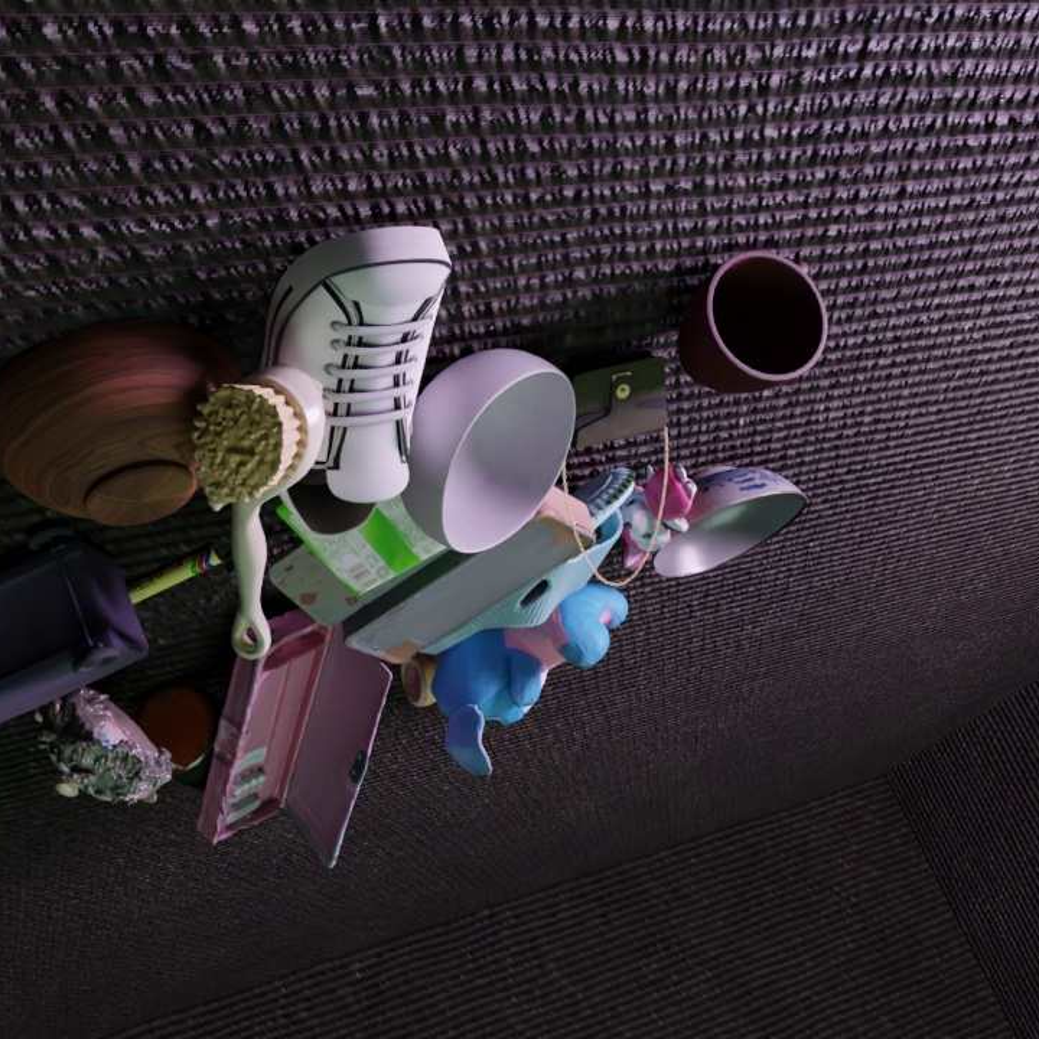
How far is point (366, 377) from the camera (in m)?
0.71
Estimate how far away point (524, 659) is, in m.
1.14
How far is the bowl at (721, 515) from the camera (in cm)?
118.4
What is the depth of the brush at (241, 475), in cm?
77.9
